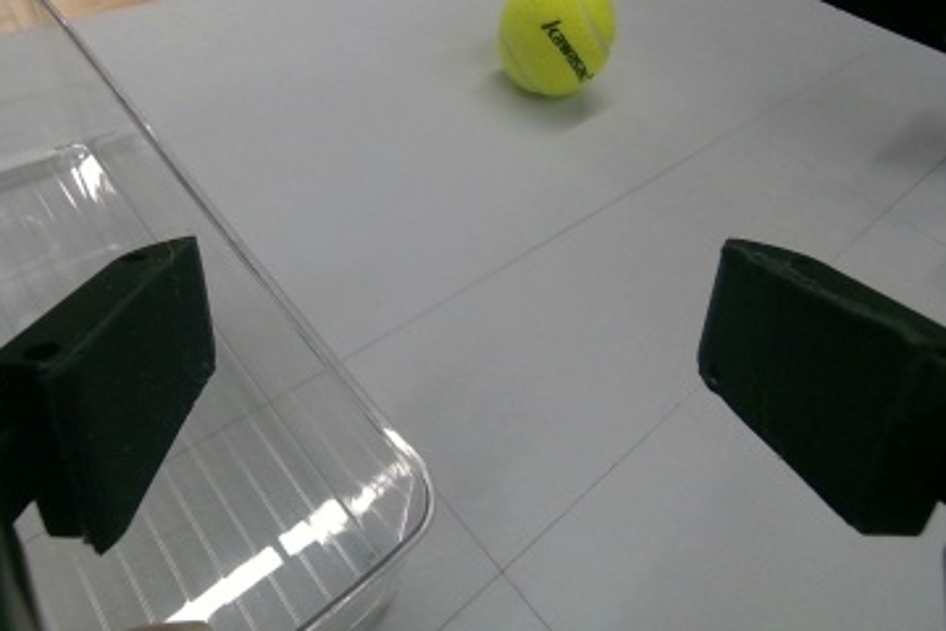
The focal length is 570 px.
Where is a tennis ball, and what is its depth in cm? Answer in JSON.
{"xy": [558, 32], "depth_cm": 30.2}
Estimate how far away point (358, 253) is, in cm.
24.8
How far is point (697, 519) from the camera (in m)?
0.191
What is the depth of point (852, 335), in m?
0.068
